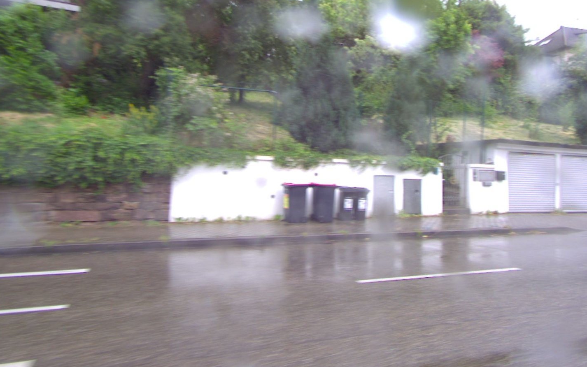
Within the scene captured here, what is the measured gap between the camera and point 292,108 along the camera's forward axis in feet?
38.9

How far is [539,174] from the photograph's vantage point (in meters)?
15.4

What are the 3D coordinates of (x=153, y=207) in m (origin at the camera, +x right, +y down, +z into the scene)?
(-3.47, 0.58, 10.02)

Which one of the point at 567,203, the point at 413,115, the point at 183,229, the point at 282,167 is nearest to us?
the point at 183,229

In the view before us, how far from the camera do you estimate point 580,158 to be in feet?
53.0

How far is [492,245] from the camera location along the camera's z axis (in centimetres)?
1446

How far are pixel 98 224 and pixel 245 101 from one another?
1711cm

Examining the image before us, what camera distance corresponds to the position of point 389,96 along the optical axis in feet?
43.1

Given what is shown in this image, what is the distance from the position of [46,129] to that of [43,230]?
2.49 metres

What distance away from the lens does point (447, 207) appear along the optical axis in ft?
44.9

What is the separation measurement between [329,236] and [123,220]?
4875mm

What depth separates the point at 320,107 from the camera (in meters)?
11.9

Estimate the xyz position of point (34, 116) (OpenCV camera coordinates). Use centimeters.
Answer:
(-719, -179, 1111)

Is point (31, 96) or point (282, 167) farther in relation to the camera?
point (31, 96)

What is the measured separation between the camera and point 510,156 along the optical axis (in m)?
14.8

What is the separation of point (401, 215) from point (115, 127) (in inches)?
346

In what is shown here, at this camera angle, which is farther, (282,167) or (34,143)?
(282,167)

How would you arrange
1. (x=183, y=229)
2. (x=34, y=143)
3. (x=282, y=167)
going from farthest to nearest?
(x=282, y=167)
(x=183, y=229)
(x=34, y=143)

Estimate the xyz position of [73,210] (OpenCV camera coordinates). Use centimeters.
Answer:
(-507, 59, 935)

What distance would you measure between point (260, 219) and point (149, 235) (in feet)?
9.38

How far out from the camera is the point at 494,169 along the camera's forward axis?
14.6 metres

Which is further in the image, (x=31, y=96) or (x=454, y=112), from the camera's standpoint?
(x=454, y=112)

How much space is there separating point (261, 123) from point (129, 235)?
9.57m
